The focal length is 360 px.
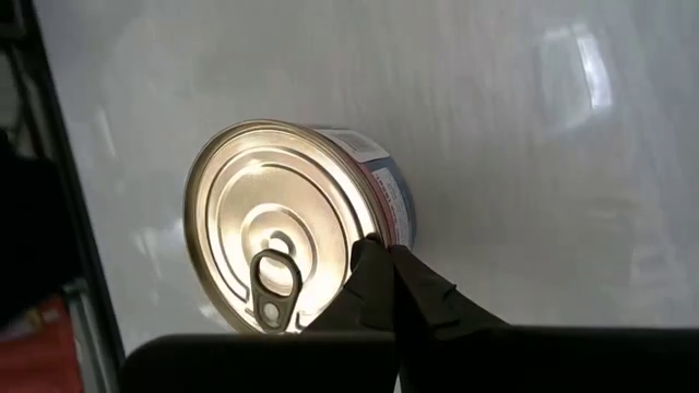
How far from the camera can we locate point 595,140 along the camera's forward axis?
13.9cm

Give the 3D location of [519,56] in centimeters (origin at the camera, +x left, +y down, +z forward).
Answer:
(-6.9, -5.9, 14.7)

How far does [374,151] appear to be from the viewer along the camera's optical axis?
0.142m

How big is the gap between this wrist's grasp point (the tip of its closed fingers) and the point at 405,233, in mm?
28

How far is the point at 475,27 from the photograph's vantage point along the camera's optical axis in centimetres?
15.2

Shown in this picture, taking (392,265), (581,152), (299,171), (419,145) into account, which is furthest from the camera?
(419,145)

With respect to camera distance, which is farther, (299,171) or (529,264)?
(529,264)

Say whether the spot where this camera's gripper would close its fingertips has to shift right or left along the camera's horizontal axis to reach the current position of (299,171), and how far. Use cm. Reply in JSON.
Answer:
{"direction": "left", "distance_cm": 2.9}

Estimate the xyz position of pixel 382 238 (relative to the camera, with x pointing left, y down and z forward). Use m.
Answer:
(-0.009, 0.013, 0.112)

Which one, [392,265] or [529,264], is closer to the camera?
[392,265]

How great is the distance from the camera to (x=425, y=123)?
0.536 feet

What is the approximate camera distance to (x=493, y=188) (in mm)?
155

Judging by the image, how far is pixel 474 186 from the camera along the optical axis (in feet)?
0.518

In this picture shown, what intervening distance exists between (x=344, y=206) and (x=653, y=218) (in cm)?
12.1

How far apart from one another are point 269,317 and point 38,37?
0.945 feet

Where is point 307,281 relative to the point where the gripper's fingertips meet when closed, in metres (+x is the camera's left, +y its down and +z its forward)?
(0.027, 0.010, 0.012)

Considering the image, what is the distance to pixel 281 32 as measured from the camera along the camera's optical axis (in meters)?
0.187

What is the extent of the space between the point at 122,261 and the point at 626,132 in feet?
0.993

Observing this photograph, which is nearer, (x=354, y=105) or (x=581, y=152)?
(x=581, y=152)

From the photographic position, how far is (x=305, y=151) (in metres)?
0.116

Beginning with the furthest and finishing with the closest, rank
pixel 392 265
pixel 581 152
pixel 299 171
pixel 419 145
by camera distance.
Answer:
1. pixel 419 145
2. pixel 581 152
3. pixel 299 171
4. pixel 392 265

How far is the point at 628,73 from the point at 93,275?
34.6 cm

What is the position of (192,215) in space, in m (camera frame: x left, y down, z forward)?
(0.064, 0.007, 0.137)

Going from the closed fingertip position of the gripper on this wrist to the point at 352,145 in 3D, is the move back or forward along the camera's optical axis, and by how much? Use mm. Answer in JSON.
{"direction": "forward", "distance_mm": 20}

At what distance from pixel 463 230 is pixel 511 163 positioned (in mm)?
36

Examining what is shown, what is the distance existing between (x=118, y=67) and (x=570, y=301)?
0.970 feet

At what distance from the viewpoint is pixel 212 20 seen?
7.97 inches
